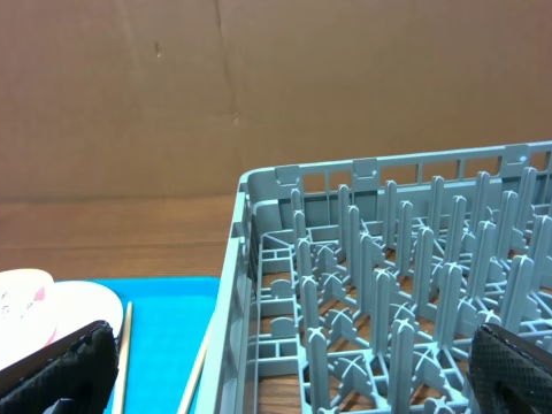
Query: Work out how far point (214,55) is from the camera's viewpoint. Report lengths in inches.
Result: 22.2 in.
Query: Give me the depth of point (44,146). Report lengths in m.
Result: 0.667 m.
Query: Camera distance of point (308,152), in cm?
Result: 61.2 cm.
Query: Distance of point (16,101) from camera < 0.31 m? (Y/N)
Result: N.
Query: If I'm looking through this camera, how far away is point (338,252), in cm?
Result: 42.7 cm.
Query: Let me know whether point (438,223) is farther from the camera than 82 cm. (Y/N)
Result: N.
